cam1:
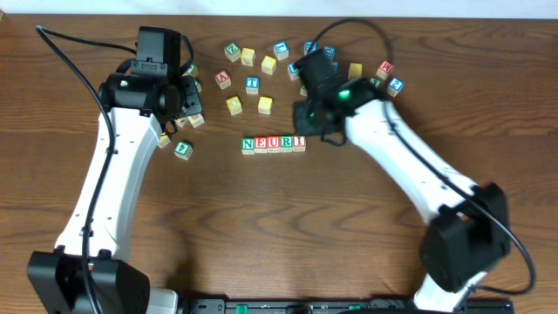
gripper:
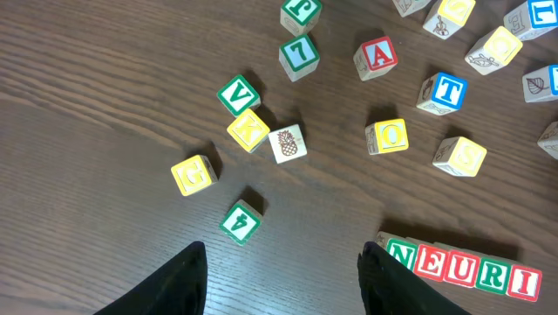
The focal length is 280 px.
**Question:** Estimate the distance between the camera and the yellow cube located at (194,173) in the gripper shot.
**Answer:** In camera coordinates, the yellow cube located at (194,173) in the gripper shot has a depth of 10.4 inches.

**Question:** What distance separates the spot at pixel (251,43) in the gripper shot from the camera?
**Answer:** The distance between the lens and the spot at pixel (251,43) in the gripper shot is 11.8 inches.

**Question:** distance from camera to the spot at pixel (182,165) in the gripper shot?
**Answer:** The camera's distance to the spot at pixel (182,165) in the gripper shot comes out to 10.4 inches.

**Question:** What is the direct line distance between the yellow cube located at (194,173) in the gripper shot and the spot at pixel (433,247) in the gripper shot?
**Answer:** The actual distance between the yellow cube located at (194,173) in the gripper shot and the spot at pixel (433,247) in the gripper shot is close to 9.4 inches.

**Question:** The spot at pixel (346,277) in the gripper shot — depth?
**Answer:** The estimated depth of the spot at pixel (346,277) in the gripper shot from the camera is 11.5 inches.

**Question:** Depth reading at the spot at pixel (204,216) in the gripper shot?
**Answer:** The depth of the spot at pixel (204,216) in the gripper shot is 11.5 inches.

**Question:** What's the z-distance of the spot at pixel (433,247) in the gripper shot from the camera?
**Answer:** The spot at pixel (433,247) in the gripper shot appears at a camera distance of 10.6 inches.

